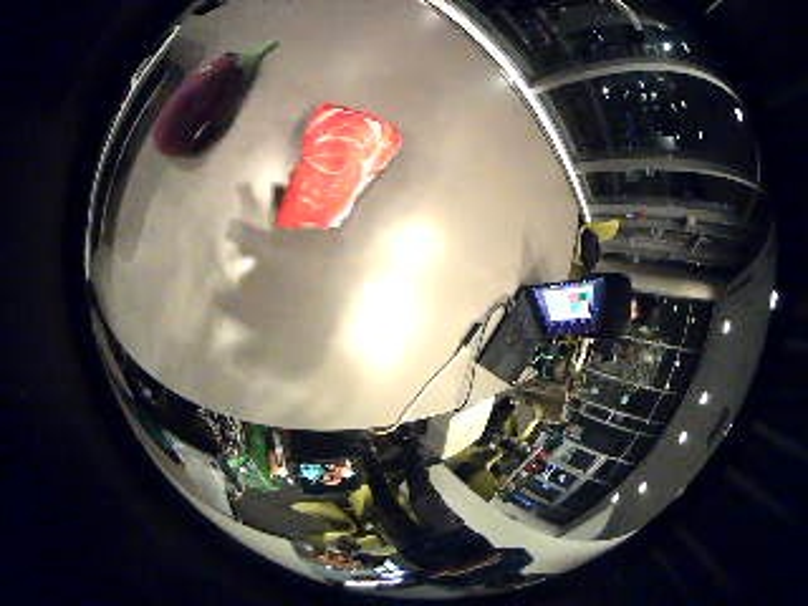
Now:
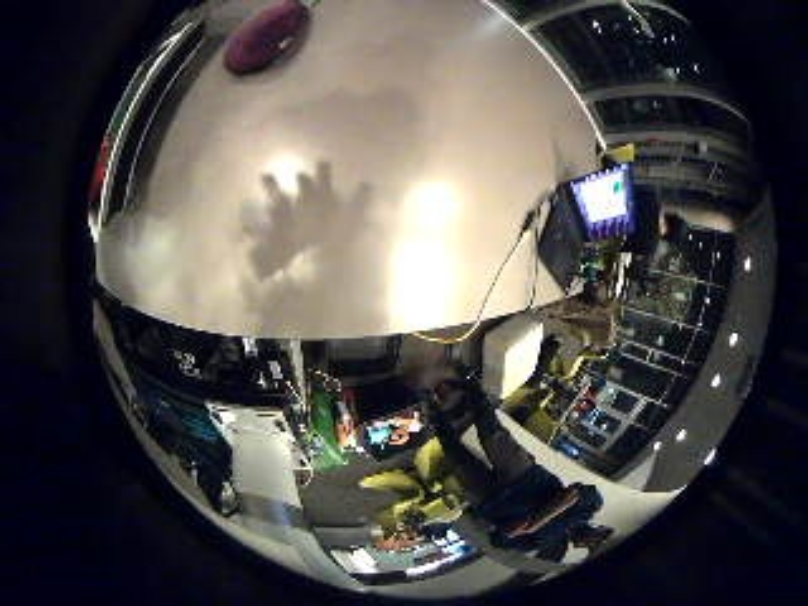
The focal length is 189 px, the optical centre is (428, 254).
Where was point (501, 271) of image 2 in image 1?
[431, 381]
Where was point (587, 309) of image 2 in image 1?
[542, 385]
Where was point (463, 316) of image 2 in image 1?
[382, 420]
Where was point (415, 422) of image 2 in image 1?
[346, 470]
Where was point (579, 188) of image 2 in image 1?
[541, 293]
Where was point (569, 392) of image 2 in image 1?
[521, 452]
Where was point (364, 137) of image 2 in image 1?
[282, 258]
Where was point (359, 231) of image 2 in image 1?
[272, 351]
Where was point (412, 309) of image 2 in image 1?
[325, 414]
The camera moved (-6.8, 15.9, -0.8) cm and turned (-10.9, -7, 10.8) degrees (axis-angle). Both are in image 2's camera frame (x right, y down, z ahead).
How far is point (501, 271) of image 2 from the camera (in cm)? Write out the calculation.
Match in image 1: (431, 381)
Lens distortion: too large to triangulate
Depth by eye ≈ 40.7 cm
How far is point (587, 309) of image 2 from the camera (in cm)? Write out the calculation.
Match in image 1: (542, 385)
Lens distortion: too large to triangulate
Depth by eye ≈ 114.8 cm
